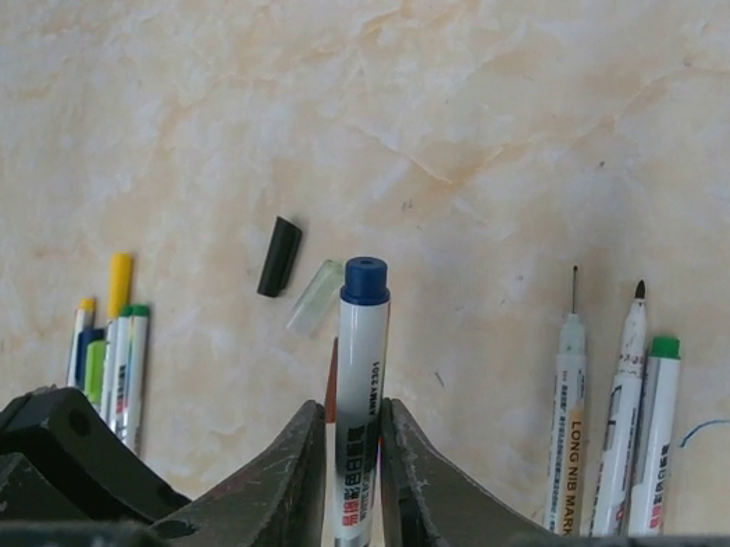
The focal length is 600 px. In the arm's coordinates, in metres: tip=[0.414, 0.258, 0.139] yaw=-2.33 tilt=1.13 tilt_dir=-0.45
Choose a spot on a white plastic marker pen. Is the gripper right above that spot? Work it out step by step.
White plastic marker pen: at (363, 292)
Where the gripper would land: (511, 421)
Error right in the picture ≈ 0.013 m (measured parallel to the ground, though from here the point appears left of the landing spot)
Error up in the picture ≈ 0.026 m
Picture right, in the arm's axes = (cos(yaw), sin(yaw)) = (cos(-2.33), sin(-2.33)) = (-0.688, -0.725)
Picture up, in the arm's axes = (-sin(yaw), cos(yaw)) = (0.725, -0.688)
Move = error right × picture right + error up × picture up = 0.013 × (-0.688, -0.725) + 0.026 × (0.725, -0.688) = (0.010, -0.027) m
Target = tip + move = (0.414, 0.258) + (0.010, -0.027) = (0.424, 0.231) m
Distance to move = √(0.010² + (-0.027)²) = 0.029 m
Lined up (within 0.02 m)? 0.029 ≥ 0.02, so no
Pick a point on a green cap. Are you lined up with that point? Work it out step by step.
Green cap: at (666, 346)
Where the gripper would land: (511, 421)
Error right in the picture ≈ 0.062 m
Error up in the picture ≈ 0.027 m
Picture right, in the arm's axes = (cos(yaw), sin(yaw)) = (cos(-2.33), sin(-2.33)) = (-0.688, -0.725)
Picture up, in the arm's axes = (-sin(yaw), cos(yaw)) = (0.725, -0.688)
Move = error right × picture right + error up × picture up = 0.062 × (-0.688, -0.725) + 0.027 × (0.725, -0.688) = (-0.023, -0.064) m
Target = tip + move = (0.414, 0.258) + (-0.023, -0.064) = (0.391, 0.194) m
Distance to move = √((-0.023)² + (-0.064)²) = 0.068 m
Lined up (within 0.02 m)? 0.068 ≥ 0.02, so no
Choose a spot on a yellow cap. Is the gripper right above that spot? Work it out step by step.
Yellow cap: at (121, 260)
Where the gripper would land: (511, 421)
Error right in the picture ≈ -0.245 m
Error up in the picture ≈ 0.101 m
Picture right, in the arm's axes = (cos(yaw), sin(yaw)) = (cos(-2.33), sin(-2.33)) = (-0.688, -0.725)
Picture up, in the arm's axes = (-sin(yaw), cos(yaw)) = (0.725, -0.688)
Move = error right × picture right + error up × picture up = -0.245 × (-0.688, -0.725) + 0.101 × (0.725, -0.688) = (0.242, 0.108) m
Target = tip + move = (0.414, 0.258) + (0.242, 0.108) = (0.656, 0.366) m
Distance to move = √(0.242² + 0.108²) = 0.265 m
Lined up (within 0.02 m)? 0.265 ≥ 0.02, so no
